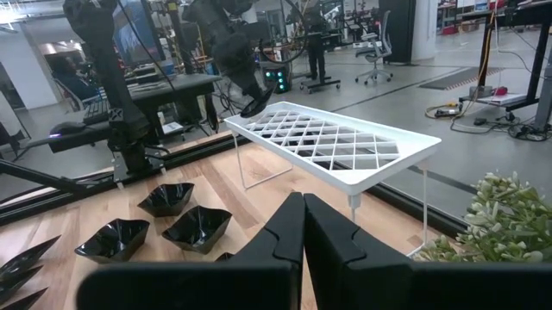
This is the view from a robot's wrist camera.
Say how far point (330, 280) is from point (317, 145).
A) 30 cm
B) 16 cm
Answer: A)
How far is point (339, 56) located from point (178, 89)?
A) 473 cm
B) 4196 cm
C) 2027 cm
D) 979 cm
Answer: A)
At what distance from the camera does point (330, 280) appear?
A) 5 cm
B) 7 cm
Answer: B)
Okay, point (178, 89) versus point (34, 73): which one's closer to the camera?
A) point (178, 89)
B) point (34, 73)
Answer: A)
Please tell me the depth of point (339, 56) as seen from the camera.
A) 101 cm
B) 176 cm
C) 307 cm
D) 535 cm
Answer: D)
